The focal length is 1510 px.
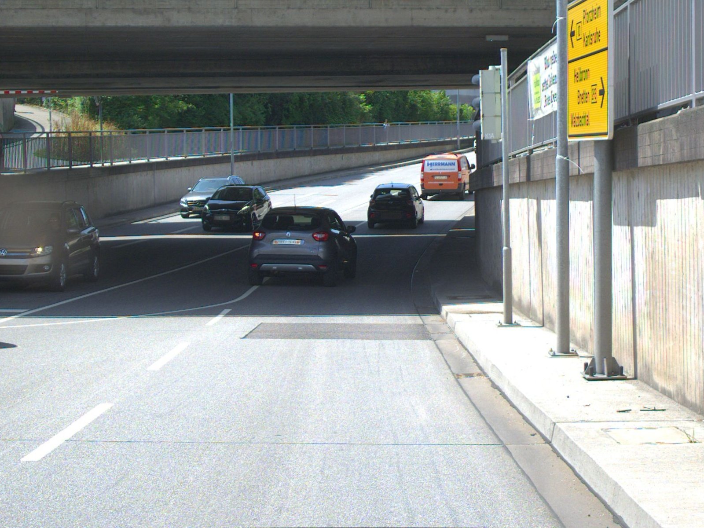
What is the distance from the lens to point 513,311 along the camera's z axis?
21997mm

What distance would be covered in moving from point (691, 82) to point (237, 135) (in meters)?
59.8

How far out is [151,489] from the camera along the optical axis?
350 inches

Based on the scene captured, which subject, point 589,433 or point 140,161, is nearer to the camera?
point 589,433

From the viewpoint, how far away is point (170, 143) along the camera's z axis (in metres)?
62.1

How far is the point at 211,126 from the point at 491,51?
41243mm

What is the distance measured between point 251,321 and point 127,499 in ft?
44.3

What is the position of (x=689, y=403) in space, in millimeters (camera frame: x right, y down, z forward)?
(2573, 1055, 11503)

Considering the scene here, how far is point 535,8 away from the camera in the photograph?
93.2ft

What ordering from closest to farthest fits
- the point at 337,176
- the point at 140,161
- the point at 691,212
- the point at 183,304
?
the point at 691,212 < the point at 183,304 < the point at 140,161 < the point at 337,176

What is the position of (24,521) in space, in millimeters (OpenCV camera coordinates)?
(-1709, 1336, 7875)

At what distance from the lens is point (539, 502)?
28.0 ft

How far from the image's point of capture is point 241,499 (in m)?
8.50

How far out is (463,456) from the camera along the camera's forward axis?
1028 cm

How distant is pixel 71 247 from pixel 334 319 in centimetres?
748

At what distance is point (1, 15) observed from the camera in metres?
26.9

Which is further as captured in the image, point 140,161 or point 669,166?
point 140,161

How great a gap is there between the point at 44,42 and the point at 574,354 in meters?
18.9

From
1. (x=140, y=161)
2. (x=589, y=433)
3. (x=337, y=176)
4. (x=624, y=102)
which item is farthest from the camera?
(x=337, y=176)

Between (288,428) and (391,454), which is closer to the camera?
(391,454)

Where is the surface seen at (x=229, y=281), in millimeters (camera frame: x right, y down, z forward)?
(-2524, 350, 30914)

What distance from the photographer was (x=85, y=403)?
12.9 m

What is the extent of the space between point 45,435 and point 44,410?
1.33 metres
